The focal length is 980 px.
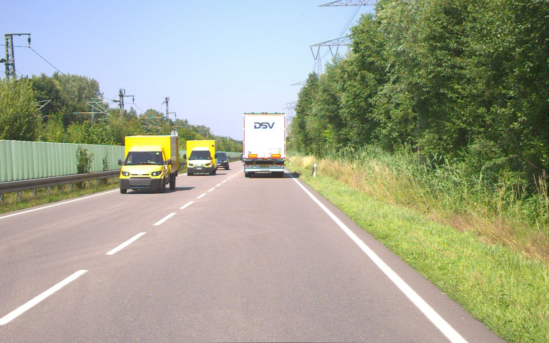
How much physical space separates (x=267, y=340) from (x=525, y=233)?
31.1 ft

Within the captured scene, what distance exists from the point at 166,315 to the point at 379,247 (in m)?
7.00

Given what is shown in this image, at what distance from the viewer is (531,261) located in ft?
43.2

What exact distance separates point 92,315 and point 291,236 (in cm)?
889

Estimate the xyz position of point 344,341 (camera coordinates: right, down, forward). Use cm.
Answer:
(58, 140, 795)

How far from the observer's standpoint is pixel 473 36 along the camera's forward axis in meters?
29.9

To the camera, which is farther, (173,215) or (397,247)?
(173,215)

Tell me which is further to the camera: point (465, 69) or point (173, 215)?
point (465, 69)

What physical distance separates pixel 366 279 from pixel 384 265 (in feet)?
4.99

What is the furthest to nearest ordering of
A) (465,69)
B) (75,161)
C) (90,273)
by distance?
(75,161)
(465,69)
(90,273)

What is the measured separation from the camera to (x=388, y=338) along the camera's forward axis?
8.11 meters

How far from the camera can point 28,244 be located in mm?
16378

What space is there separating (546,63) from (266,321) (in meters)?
13.6

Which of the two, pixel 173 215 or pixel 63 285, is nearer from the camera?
pixel 63 285

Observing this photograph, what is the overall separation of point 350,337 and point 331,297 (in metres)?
2.12

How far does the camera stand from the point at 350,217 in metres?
23.0

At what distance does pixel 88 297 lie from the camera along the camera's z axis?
33.9 ft

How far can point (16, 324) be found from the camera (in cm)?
867

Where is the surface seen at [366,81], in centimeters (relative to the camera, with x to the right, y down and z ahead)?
(531, -486, 5532)

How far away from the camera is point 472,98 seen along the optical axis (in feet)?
97.8

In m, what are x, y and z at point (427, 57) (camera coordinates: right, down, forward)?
(5.31, -3.76, 33.69)

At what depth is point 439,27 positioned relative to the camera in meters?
31.3

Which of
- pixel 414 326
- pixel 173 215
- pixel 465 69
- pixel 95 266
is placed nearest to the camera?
pixel 414 326
